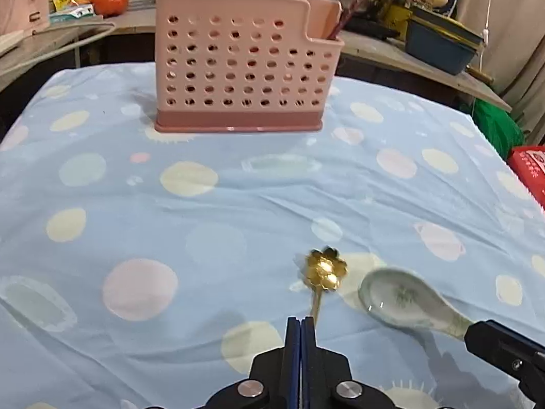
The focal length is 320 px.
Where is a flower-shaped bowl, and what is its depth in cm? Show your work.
Pixel: (325, 267)
Endpoints: (300, 272), (331, 291)
Apparent span = sqrt((331 - 300)^2 + (291 - 272)^2) = 36 px
True span: about 2.5 cm
Distance = focal length * true span / apparent span = 320 * 2.5 / 36 = 22.2 cm
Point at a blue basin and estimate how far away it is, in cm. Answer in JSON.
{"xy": [443, 40], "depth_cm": 62.4}
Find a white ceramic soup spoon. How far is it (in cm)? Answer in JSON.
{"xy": [396, 298], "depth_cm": 19.9}
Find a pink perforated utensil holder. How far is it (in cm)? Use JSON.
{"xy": [244, 68], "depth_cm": 26.2}
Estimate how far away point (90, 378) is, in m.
0.13
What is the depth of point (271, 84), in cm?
28.4
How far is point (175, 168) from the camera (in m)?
0.25
